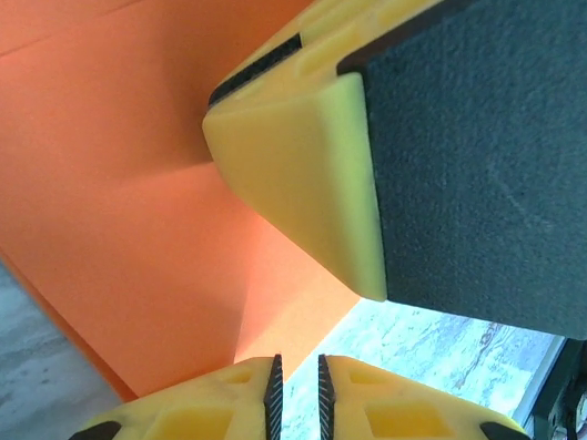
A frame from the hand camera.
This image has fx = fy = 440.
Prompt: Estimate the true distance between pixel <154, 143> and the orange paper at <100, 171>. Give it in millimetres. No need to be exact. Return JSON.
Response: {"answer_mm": 11}

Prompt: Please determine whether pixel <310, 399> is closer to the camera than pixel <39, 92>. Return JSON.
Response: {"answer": false}

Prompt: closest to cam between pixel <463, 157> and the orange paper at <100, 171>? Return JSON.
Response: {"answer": "pixel <463, 157>"}

